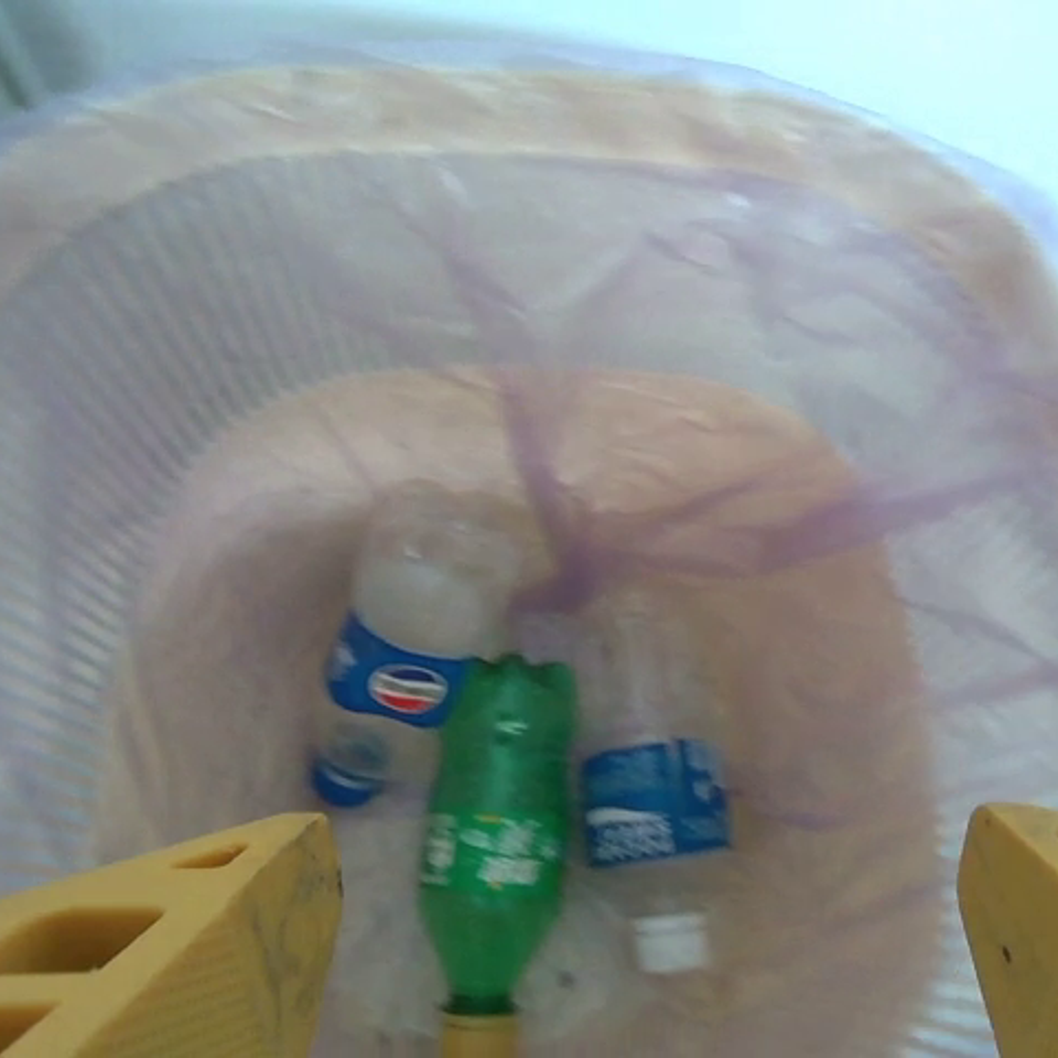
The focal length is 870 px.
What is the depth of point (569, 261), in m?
0.233
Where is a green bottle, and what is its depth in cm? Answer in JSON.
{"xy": [497, 825], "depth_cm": 34.3}
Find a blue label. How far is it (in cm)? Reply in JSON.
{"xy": [653, 799], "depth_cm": 35.6}
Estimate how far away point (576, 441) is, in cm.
30.6
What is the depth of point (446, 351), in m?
0.262
